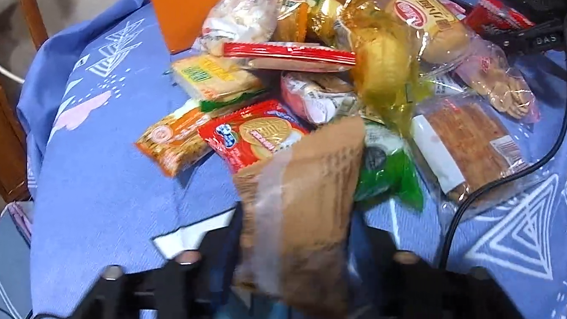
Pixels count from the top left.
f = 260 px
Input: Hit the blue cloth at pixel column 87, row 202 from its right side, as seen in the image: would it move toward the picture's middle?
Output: no
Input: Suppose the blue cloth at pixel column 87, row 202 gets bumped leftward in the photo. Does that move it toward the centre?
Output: no
